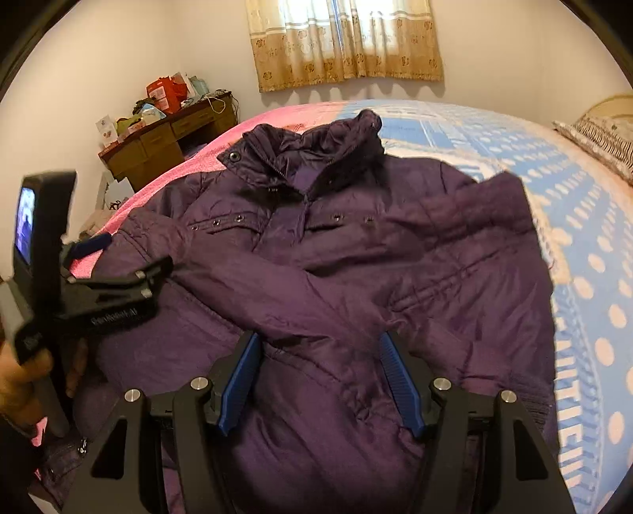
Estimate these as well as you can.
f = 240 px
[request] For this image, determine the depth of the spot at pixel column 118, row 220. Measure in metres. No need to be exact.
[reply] around 0.35 metres
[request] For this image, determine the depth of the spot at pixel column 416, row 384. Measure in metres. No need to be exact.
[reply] around 0.08 metres
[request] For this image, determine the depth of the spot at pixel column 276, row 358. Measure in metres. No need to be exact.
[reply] around 0.11 metres
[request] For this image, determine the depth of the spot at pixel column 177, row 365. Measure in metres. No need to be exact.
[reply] around 0.11 metres
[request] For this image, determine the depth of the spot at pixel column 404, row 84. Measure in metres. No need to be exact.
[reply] around 1.31 metres
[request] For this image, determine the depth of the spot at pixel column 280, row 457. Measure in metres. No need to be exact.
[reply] around 0.07 metres
